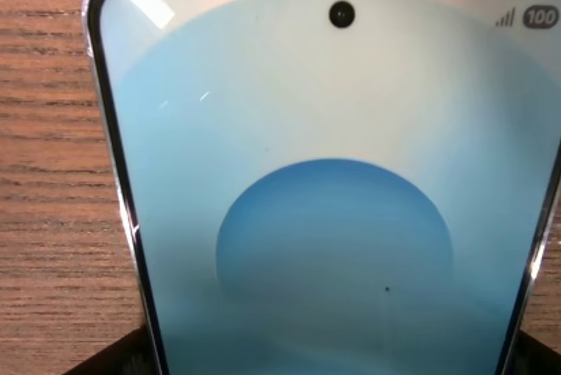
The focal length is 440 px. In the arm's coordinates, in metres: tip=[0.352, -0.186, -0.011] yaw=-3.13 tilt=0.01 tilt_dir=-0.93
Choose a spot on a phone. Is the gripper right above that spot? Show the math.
Phone: pixel (345, 105)
Where the gripper would land: (327, 351)
Gap right in the picture ≈ 0.003 m
Gap up in the picture ≈ 0.056 m
Picture right, in the arm's axes = (cos(yaw), sin(yaw)) = (cos(-3.13), sin(-3.13)) = (-1.000, -0.012)
Picture up, in the arm's axes = (-sin(yaw), cos(yaw)) = (0.012, -1.000)
Move = gap right × picture right + gap up × picture up = 0.003 × (-1.000, -0.012) + 0.056 × (0.012, -1.000) = (-0.002, -0.056) m
Goal = tip + move = (0.352, -0.186) + (-0.002, -0.056) = (0.350, -0.242) m
Distance to move = √((-0.002)² + (-0.056)²) = 0.056 m
Lined up (within 0.02 m)? 0.056 ≥ 0.02, so no
